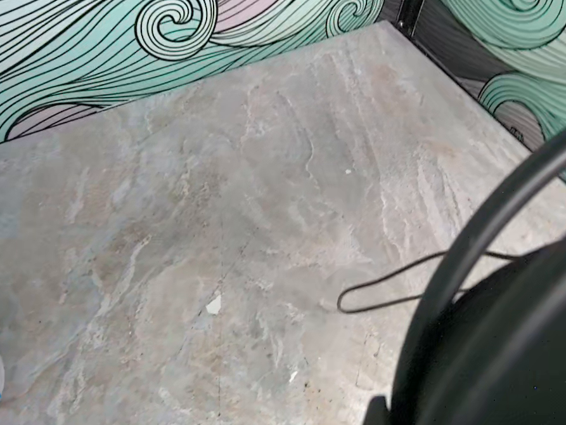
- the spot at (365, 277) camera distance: 54.0 cm
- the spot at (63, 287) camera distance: 52.6 cm
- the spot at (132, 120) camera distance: 65.0 cm
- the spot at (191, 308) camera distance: 51.6 cm
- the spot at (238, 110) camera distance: 67.5 cm
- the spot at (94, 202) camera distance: 57.9 cm
